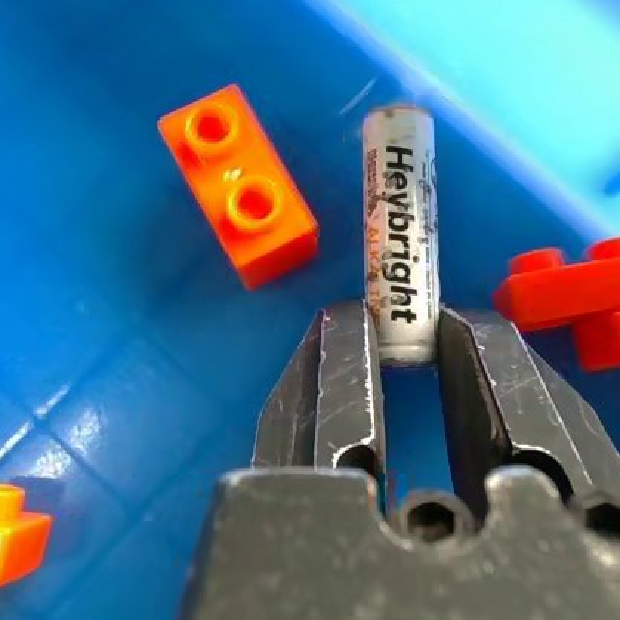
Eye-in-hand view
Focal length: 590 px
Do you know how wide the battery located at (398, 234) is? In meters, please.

about 0.013 m

